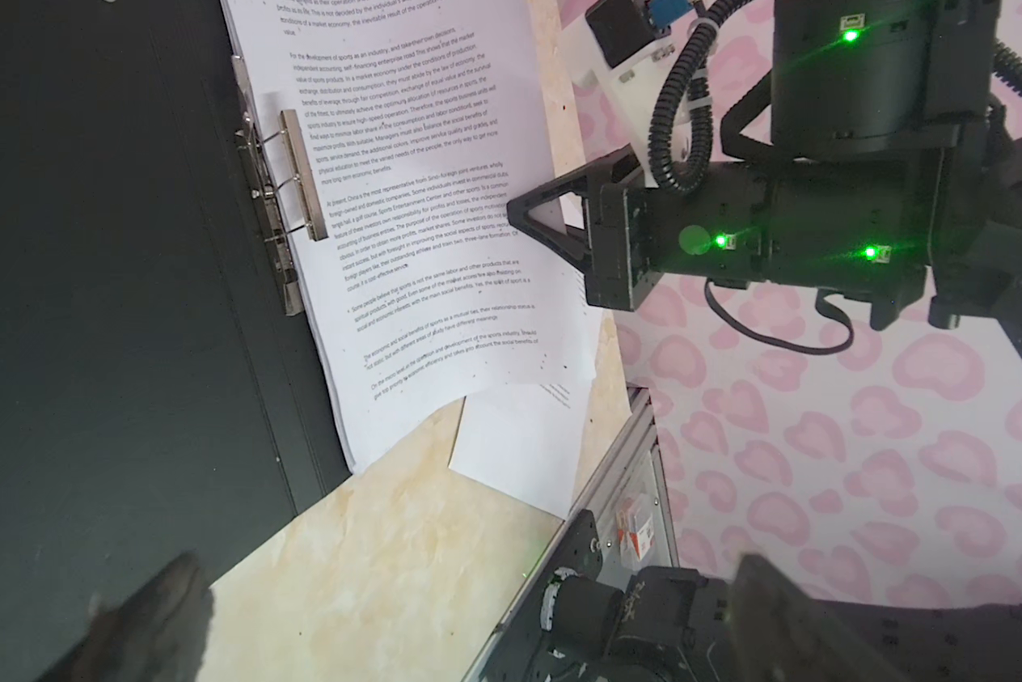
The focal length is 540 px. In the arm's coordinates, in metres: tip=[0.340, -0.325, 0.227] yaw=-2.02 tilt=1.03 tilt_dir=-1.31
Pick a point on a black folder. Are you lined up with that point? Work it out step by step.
Black folder: pixel (19, 398)
Where the gripper would land if lowered vertically: (51, 454)
Offset right in the picture ≈ -0.013 m
Offset up in the picture ≈ 0.023 m
Picture right, in the arm's axes = (cos(yaw), sin(yaw)) = (cos(-2.02), sin(-2.02)) = (-0.434, -0.901)
Picture up, in the arm's axes = (-sin(yaw), cos(yaw)) = (0.901, -0.434)
Move = offset right × picture right + offset up × picture up = -0.013 × (-0.434, -0.901) + 0.023 × (0.901, -0.434) = (0.026, 0.002) m
New position = tip + move = (0.340, -0.325) + (0.026, 0.002) = (0.366, -0.323) m
Length of the move = √(0.026² + 0.002²) = 0.026 m
Lined up (within 0.02 m)? 0.026 ≥ 0.02, so no
